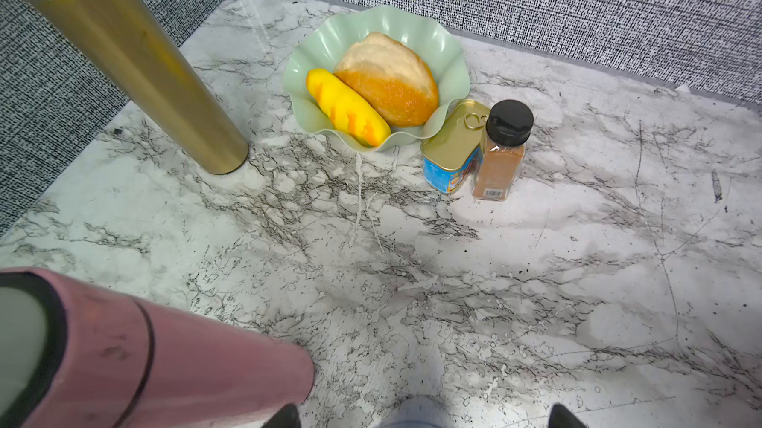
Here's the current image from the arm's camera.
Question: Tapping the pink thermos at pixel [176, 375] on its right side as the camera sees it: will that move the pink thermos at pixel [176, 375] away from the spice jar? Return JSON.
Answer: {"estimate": "yes"}

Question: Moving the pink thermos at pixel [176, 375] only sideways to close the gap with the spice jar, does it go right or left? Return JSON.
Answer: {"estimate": "right"}

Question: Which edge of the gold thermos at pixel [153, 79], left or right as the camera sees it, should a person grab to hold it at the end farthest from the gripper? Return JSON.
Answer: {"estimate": "left"}

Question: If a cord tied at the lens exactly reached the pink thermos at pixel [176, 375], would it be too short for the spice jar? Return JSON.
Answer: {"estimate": "yes"}

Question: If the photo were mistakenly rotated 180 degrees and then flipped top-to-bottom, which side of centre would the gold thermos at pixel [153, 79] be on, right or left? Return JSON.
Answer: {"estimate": "right"}

